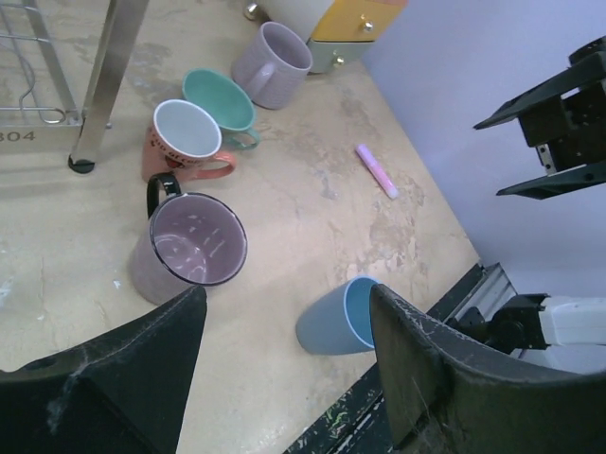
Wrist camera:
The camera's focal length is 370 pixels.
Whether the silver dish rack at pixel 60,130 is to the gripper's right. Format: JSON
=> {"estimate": false}
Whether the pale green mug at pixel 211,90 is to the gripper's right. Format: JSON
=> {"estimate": false}
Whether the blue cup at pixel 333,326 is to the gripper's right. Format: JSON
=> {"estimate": true}
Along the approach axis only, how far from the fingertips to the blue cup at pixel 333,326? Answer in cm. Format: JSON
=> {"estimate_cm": 10.1}
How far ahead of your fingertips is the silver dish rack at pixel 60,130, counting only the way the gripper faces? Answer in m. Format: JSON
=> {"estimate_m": 0.189}
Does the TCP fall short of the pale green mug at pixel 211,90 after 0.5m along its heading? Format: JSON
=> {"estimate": false}
